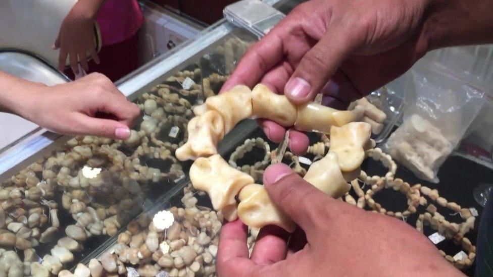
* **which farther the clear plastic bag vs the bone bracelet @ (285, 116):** The clear plastic bag
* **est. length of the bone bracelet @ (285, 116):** 0.118 metres
